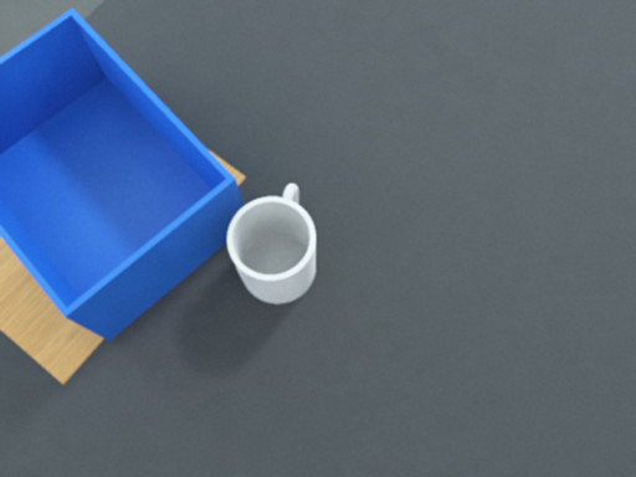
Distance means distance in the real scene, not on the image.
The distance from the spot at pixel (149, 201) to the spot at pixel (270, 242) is 5.7 inches.
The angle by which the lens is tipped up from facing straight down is 19 deg.
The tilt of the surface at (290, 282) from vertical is 0 deg.
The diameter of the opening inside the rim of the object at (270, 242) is 2.9 inches.
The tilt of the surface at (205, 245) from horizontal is 90 deg.
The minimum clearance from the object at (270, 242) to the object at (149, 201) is 0.7 inches.
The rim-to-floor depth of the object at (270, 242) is 3.6 inches.
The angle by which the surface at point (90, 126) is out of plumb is 90 deg.
